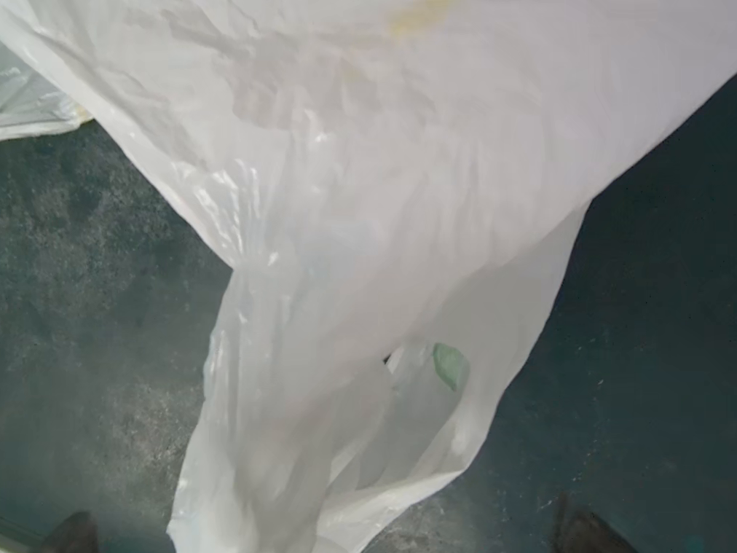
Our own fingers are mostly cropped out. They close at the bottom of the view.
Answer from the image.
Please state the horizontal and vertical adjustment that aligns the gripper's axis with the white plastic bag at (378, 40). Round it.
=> Right by 1 in; up by 3 in
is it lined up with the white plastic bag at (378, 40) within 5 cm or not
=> No
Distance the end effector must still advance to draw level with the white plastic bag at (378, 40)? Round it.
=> Around 3 in
